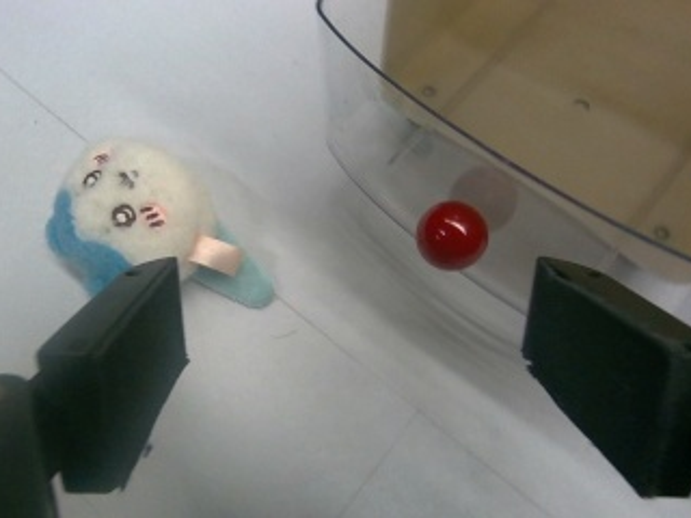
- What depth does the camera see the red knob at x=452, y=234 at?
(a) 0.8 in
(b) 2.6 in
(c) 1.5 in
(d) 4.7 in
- d
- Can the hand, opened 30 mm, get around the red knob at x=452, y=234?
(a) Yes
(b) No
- a
